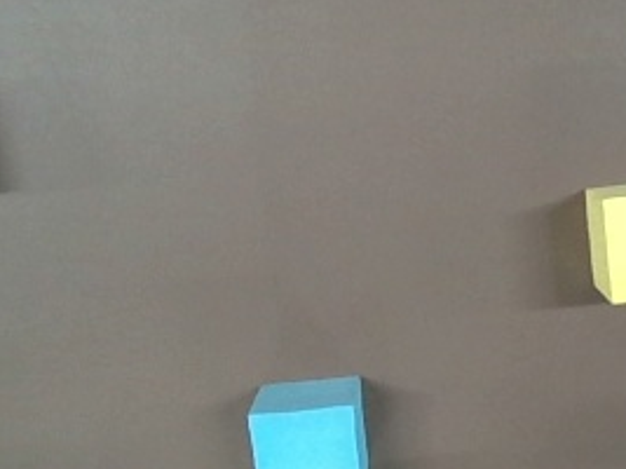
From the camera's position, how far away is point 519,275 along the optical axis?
21.65 inches

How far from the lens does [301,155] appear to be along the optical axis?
0.558 metres

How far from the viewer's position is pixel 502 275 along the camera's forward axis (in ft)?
1.808

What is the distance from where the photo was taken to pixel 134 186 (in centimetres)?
57.4

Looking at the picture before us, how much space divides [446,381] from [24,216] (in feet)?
0.918

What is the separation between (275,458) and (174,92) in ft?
0.738

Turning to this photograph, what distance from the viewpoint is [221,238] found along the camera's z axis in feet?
1.873

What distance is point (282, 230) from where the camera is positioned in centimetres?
56.6

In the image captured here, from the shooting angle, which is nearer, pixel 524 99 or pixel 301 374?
pixel 524 99

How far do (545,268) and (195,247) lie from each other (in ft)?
0.708

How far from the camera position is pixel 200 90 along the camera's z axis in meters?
0.561

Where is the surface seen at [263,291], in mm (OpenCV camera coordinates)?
(-29, 36, 572)

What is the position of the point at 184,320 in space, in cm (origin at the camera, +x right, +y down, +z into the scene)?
(-7.9, 5.4, 58.1)

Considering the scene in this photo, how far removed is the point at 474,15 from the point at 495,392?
23.1cm

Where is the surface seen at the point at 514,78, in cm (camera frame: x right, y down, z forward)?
(12.0, -9.3, 53.6)

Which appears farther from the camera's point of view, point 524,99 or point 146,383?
point 146,383

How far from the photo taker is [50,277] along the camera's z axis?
1.931 feet

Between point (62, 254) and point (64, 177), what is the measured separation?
1.89 inches

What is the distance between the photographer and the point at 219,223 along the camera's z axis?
1.870 ft

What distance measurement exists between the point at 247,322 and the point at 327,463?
109mm
